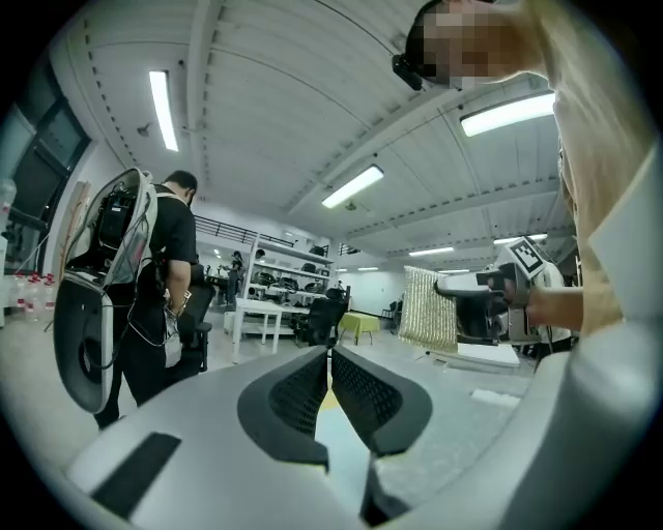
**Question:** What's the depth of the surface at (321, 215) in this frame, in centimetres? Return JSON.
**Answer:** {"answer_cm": 387.2}

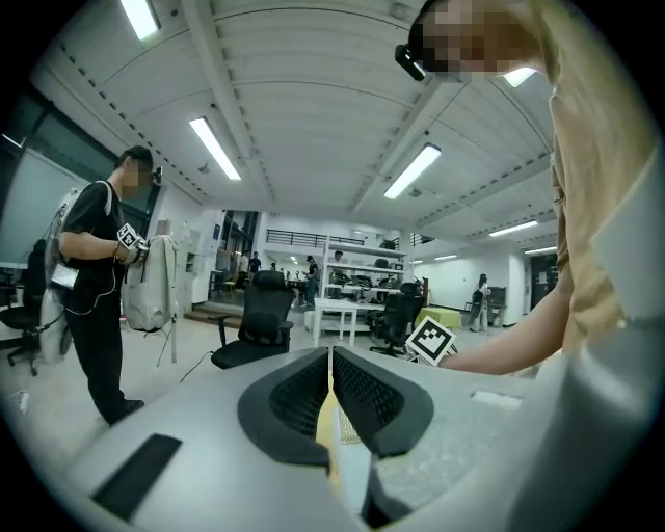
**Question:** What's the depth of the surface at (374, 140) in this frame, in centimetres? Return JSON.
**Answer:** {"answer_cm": 173.2}

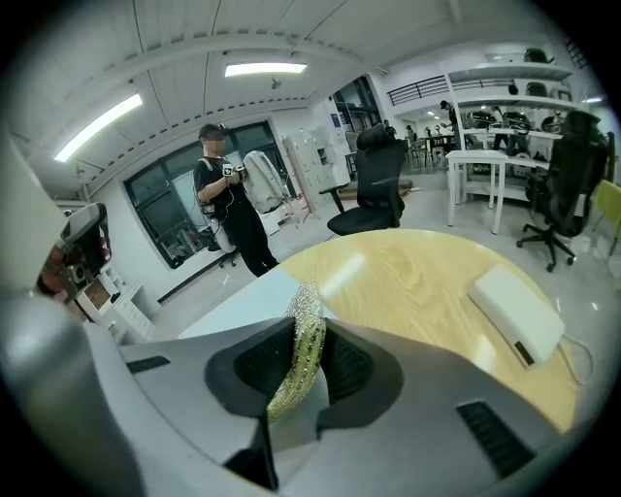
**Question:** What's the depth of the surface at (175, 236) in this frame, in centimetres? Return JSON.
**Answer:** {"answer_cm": 265.8}

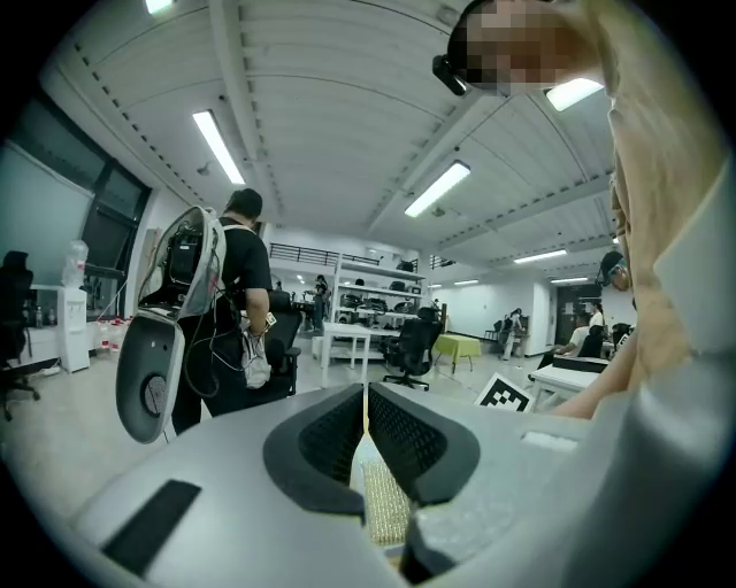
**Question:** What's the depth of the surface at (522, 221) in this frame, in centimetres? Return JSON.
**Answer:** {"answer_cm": 225.7}

